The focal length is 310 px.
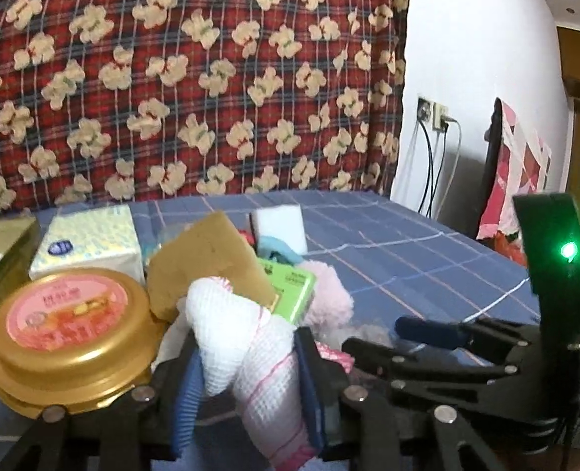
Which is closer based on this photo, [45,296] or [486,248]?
[45,296]

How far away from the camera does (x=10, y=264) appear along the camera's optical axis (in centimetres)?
17.1

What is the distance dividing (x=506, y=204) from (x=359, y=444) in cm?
117.3

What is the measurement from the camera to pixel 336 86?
2.085 feet

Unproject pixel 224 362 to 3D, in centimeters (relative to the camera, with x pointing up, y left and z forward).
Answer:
(-4.5, 2.2, 9.9)

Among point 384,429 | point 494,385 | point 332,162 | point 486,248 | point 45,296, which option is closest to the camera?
point 384,429

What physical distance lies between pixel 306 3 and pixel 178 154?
44.5cm

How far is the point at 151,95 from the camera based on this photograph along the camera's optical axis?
0.45 metres

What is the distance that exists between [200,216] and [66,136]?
27.8 centimetres

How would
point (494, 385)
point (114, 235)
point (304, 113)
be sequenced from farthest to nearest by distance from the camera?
point (304, 113)
point (114, 235)
point (494, 385)

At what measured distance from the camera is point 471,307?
28.8 centimetres

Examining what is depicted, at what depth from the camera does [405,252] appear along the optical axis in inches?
16.33

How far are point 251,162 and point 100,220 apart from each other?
40.3 cm

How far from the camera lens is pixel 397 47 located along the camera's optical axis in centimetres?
64.4

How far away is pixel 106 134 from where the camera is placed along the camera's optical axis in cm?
42.9

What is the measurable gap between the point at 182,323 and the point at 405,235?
44.7 centimetres

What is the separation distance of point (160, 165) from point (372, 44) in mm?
596

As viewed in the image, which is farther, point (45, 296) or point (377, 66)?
point (377, 66)

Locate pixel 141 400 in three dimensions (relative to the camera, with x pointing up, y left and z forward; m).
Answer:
(-0.044, 0.039, 0.066)

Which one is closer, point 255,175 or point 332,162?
point 255,175

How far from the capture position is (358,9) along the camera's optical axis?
0.59 m

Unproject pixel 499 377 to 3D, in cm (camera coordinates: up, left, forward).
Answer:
(-6.3, -10.3, 10.8)

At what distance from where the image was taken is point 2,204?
35.6 centimetres
